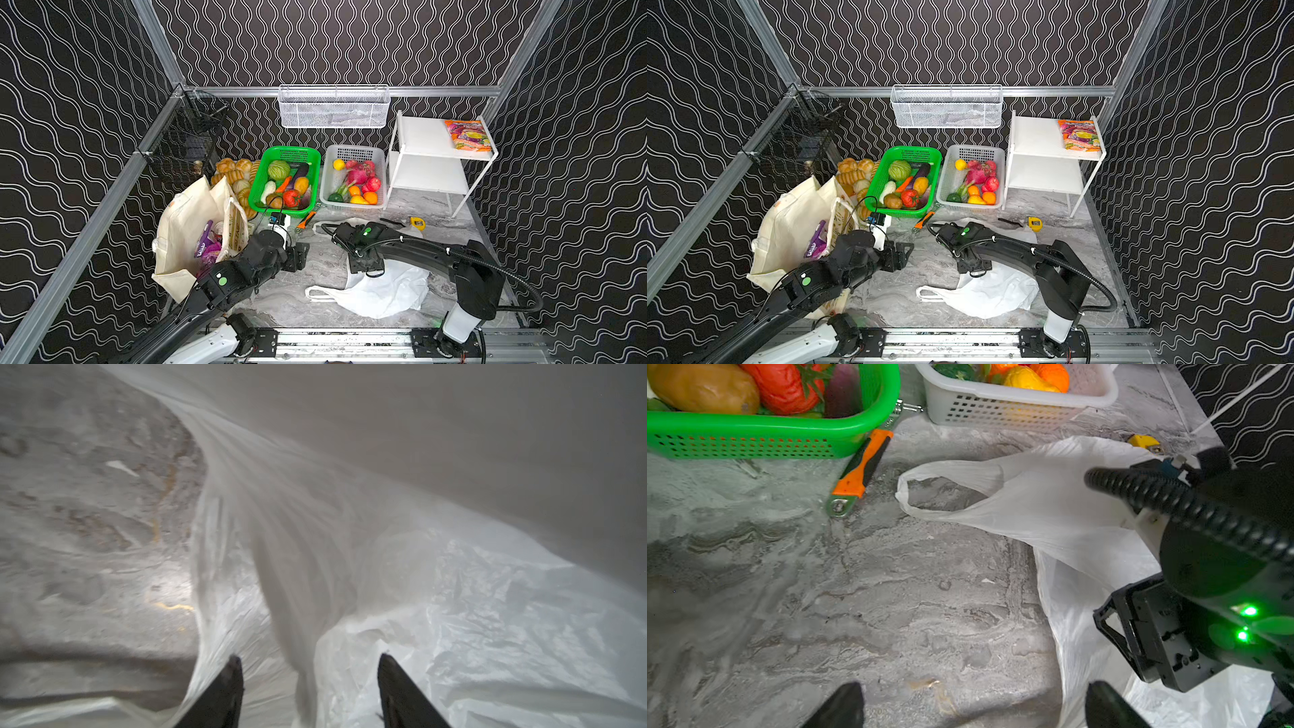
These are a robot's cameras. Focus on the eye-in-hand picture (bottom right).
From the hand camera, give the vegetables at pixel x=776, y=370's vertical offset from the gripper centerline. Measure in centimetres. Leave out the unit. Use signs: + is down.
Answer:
-7.7
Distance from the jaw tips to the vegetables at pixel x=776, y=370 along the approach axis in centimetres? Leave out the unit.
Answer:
26.4
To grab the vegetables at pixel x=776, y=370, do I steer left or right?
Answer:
left
